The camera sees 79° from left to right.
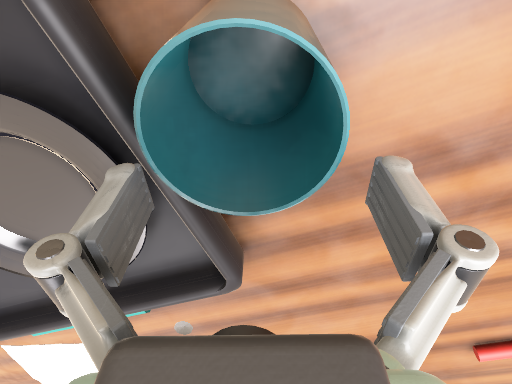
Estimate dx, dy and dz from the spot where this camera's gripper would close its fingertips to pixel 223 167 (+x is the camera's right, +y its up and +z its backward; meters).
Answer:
(-0.016, 0.007, -0.008)

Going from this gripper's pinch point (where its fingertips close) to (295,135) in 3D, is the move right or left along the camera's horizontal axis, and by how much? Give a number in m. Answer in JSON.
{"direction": "right", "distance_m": 0.019}

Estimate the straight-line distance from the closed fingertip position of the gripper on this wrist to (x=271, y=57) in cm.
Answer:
6.9

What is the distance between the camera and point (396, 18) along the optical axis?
0.150m

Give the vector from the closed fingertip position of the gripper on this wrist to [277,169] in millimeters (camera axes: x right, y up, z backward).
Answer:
(9, 6, -5)

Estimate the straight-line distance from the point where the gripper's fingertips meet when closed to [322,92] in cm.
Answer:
4.9

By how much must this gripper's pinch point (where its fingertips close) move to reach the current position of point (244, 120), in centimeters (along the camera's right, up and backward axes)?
(-0.8, 3.7, -4.6)

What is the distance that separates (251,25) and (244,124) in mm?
102

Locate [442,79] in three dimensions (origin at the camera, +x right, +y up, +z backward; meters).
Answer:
(0.100, 0.060, -0.168)

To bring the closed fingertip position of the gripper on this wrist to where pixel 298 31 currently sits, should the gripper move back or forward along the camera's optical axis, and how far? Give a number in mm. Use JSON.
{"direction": "back", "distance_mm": 48}

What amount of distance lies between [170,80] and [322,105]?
0.066 metres

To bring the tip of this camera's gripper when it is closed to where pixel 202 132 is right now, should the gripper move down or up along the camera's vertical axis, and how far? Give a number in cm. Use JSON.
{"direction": "up", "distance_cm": 2.5}

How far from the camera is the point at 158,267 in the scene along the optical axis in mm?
262

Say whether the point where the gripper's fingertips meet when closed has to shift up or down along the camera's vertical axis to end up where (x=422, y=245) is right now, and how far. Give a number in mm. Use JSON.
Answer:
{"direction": "down", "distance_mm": 21}

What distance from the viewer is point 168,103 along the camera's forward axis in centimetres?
13.1

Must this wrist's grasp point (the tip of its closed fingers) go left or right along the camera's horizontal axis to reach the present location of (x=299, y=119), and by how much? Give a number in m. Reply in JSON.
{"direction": "right", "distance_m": 0.022}

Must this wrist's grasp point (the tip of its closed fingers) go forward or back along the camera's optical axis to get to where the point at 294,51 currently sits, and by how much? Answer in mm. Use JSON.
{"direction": "forward", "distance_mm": 22}

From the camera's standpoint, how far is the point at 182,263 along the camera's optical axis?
0.258 m

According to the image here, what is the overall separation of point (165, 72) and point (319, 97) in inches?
2.68

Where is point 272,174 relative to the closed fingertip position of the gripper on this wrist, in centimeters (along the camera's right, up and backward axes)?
(0.7, 0.4, -0.4)
